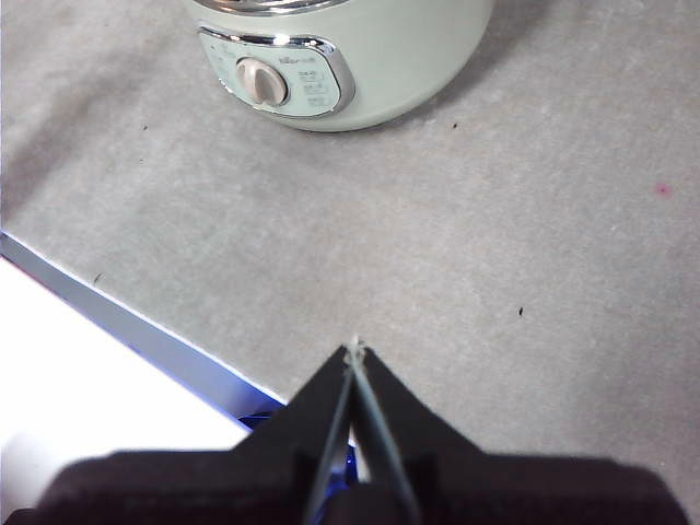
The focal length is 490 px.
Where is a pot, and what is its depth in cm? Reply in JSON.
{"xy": [384, 65], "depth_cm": 34.2}
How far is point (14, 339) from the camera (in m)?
0.419
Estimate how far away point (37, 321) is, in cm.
42.2
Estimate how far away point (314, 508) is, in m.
0.075
